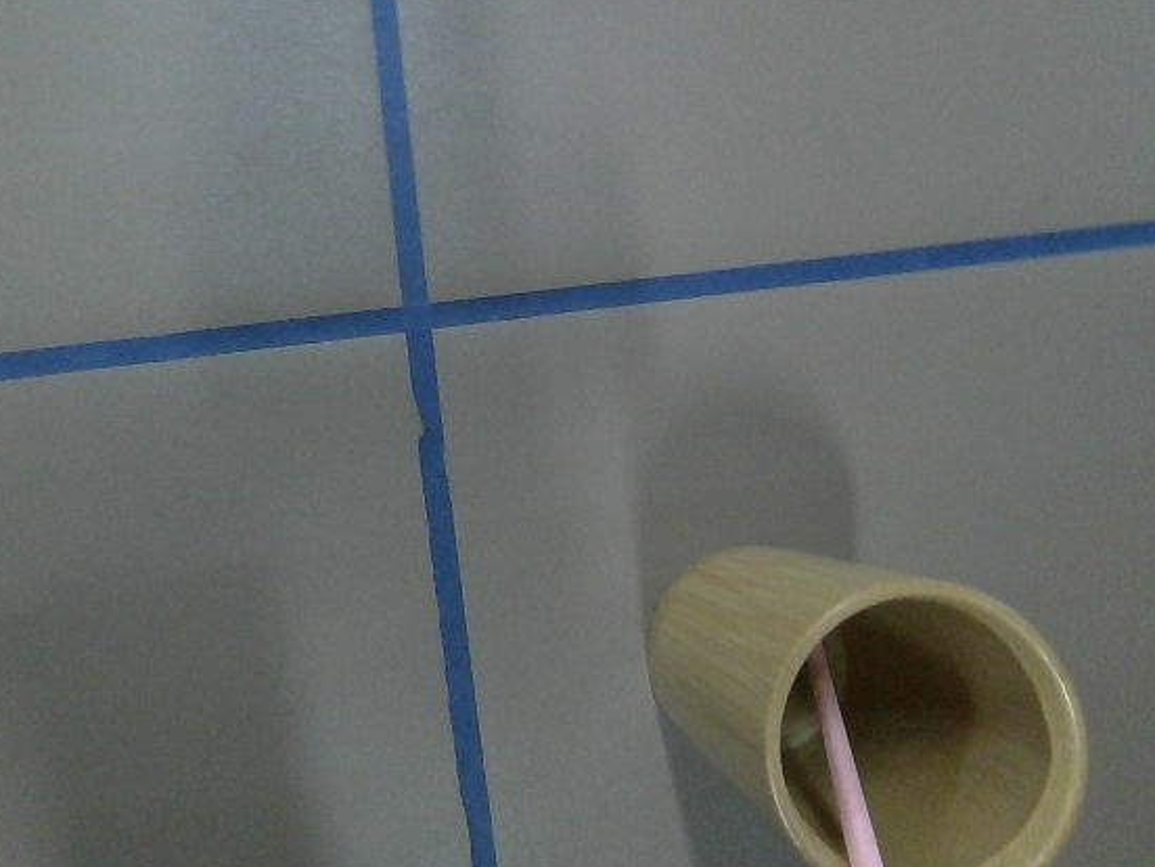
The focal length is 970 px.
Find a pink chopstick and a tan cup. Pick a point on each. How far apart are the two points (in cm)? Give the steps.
Pink chopstick: at (856, 828), depth ≈ 26.7 cm
Tan cup: at (959, 702), depth ≈ 29.7 cm
Difference in the image plane ≈ 5.0 cm
Depth difference = 29.7 − 26.7 = 3.0 cm
Distance = √(difference in the image plane² + depth difference²) = √(5.0² + 3.0²) = 5.8 cm
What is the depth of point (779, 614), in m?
0.276
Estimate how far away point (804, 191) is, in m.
0.387
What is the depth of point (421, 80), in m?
0.379
